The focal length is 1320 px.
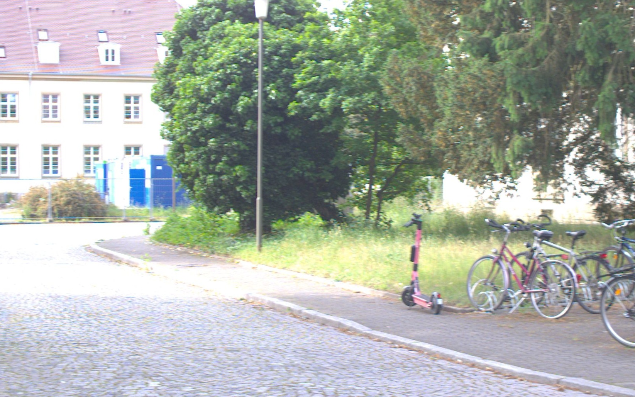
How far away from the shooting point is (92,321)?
15.4 m

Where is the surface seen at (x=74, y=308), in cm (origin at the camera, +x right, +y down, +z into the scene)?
(-312, 140, 1693)

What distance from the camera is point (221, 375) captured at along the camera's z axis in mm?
10831

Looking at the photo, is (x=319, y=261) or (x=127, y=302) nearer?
(x=127, y=302)

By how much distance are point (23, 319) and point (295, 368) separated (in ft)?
17.0

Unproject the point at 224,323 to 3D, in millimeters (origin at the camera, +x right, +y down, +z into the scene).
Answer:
(-1089, 1455, 15451)

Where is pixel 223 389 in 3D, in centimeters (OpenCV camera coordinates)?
(-72, 144, 1003)

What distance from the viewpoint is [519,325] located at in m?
14.9

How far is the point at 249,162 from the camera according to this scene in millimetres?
29847

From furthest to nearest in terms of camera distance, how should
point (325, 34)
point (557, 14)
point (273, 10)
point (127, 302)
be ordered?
point (325, 34)
point (273, 10)
point (557, 14)
point (127, 302)

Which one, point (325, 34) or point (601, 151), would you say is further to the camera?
point (325, 34)

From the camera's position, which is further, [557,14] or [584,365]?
[557,14]

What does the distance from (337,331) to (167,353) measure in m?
3.08

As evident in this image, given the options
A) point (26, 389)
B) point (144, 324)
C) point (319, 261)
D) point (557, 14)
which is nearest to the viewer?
point (26, 389)

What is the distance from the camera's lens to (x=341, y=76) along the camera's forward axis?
2940 cm

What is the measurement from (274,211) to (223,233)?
2577mm

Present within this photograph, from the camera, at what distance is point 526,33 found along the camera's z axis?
22.6m

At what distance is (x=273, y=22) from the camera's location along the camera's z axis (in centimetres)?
2714

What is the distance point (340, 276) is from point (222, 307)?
4.56 m

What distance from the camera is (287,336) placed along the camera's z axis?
45.7 ft

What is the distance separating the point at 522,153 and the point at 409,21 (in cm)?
939

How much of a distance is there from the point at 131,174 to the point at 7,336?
200 ft

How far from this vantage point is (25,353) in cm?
1230
